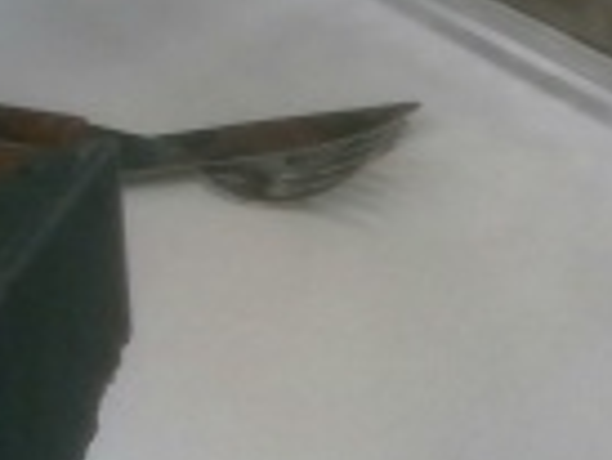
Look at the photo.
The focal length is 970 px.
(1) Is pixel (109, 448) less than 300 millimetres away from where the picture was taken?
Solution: yes
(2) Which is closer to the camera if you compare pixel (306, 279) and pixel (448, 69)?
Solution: pixel (306, 279)
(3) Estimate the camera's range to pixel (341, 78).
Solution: 311 millimetres
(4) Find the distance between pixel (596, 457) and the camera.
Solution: 207 millimetres
